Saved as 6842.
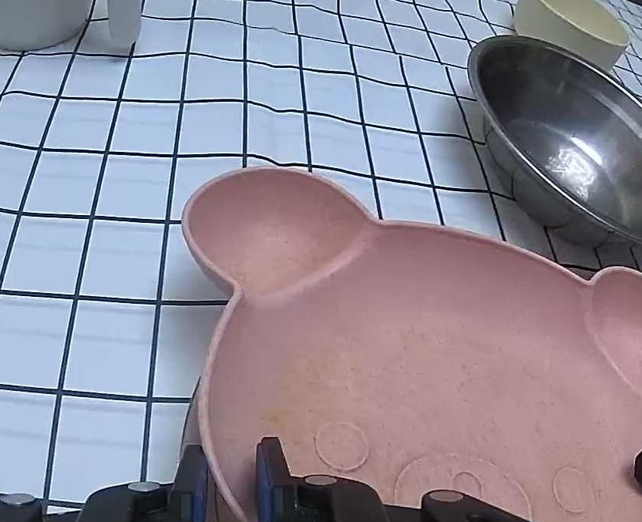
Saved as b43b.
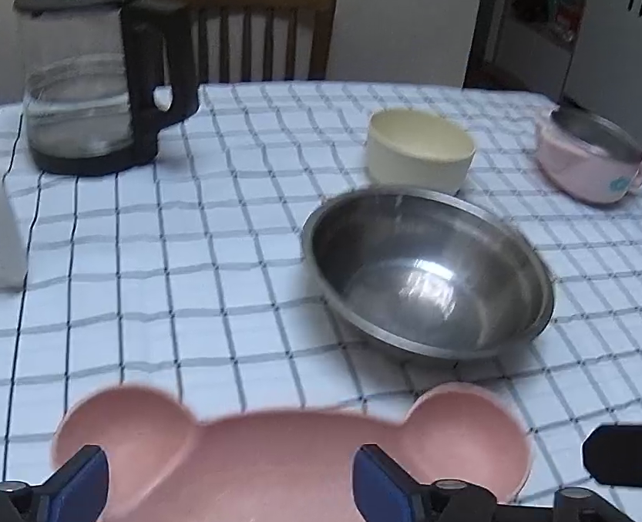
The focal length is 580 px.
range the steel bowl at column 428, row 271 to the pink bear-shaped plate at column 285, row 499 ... 26 cm
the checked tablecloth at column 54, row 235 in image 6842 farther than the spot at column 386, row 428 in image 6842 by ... 7 cm
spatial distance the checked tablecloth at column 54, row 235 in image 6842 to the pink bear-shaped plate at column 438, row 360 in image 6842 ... 19 cm
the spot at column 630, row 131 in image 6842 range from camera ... 40 cm
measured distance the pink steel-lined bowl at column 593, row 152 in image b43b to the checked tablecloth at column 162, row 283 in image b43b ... 47 cm
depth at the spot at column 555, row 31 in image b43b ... 274 cm
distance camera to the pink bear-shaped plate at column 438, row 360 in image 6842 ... 21 cm
